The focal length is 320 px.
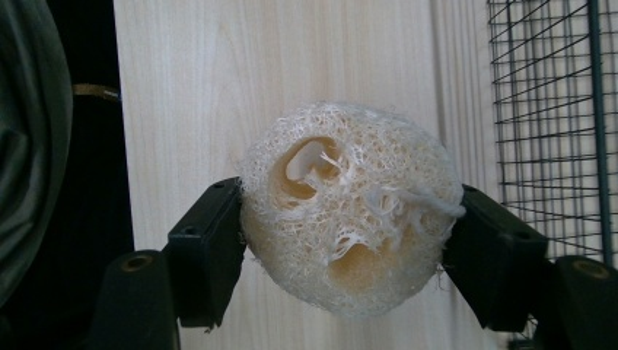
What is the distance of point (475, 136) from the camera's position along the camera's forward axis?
21.0cm

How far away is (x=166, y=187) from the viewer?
21.1 centimetres

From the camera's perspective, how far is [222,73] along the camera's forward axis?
0.690ft

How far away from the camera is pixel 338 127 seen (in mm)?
68

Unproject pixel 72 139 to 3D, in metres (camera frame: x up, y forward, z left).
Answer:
(0.033, 0.294, 0.221)

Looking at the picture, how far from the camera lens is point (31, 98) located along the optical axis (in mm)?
267

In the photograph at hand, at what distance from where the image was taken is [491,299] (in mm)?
67

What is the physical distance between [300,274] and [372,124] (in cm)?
3.8

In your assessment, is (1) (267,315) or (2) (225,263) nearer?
(2) (225,263)

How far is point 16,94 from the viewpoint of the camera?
26.0cm

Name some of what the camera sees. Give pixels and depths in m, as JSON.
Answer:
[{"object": "loofah", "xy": [349, 222], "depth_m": 0.069}]

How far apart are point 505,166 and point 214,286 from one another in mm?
208

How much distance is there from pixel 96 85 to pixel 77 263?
17.1 centimetres

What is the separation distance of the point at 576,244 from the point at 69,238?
408mm

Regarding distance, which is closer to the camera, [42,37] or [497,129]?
[497,129]

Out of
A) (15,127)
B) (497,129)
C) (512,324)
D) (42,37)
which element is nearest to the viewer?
(512,324)

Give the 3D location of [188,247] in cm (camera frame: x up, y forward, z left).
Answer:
(-1.5, 6.5, 2.4)

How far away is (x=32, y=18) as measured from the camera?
27.6 cm
